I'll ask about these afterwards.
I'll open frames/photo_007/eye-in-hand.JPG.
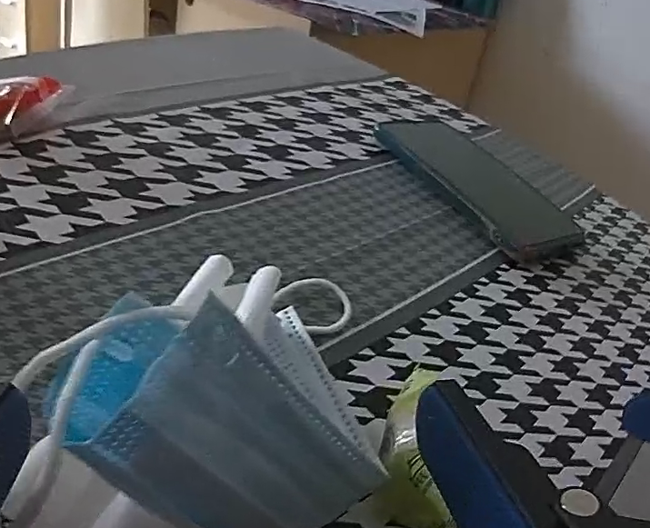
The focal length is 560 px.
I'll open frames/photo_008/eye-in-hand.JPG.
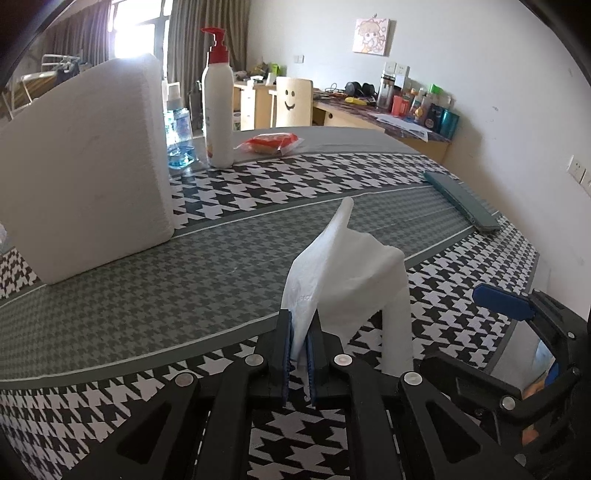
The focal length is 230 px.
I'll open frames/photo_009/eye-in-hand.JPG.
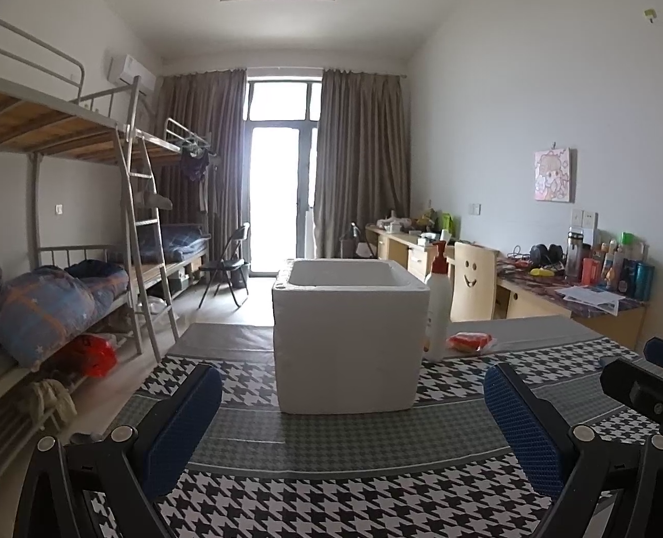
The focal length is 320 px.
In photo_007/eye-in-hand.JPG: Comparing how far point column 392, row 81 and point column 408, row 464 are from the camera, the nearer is point column 408, row 464.
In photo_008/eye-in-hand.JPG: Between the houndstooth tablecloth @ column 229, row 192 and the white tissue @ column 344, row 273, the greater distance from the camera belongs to the houndstooth tablecloth.
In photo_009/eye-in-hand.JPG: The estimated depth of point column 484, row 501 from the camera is 20 centimeters.
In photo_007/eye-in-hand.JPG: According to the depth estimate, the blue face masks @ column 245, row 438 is 11 centimeters from the camera.
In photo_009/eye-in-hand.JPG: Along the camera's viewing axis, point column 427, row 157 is 311 centimeters out.
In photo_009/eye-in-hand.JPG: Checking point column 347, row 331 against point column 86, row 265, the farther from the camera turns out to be point column 86, row 265.
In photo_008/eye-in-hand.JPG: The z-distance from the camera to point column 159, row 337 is 12 centimeters.
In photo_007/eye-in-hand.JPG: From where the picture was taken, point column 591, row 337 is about 27 centimeters away.
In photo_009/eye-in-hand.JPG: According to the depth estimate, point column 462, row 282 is 137 centimeters from the camera.
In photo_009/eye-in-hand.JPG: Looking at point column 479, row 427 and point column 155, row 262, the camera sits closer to point column 479, row 427.
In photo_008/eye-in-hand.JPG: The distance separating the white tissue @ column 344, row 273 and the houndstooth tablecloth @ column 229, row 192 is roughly 17 centimeters.
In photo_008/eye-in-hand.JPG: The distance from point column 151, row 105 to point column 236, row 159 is 20 centimeters.
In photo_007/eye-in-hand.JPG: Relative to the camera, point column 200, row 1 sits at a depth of 83 centimeters.
